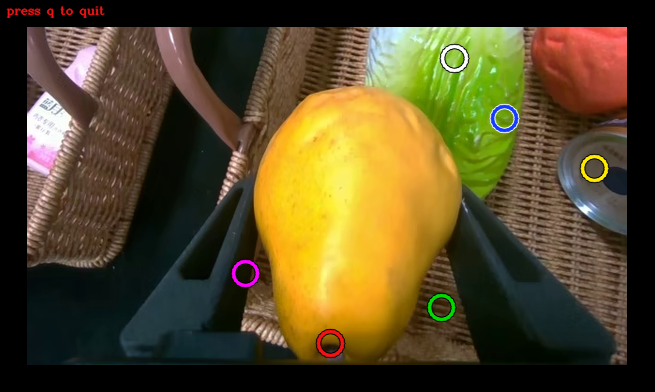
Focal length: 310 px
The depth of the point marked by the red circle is 68 mm.
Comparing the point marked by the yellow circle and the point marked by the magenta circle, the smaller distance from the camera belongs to the point marked by the magenta circle.
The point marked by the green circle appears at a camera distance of 196 mm.
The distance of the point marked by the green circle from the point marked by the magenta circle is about 151 mm.
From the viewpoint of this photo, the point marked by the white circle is 153 mm away.
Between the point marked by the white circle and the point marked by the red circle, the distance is 148 mm.
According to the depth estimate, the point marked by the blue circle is 154 mm from the camera.
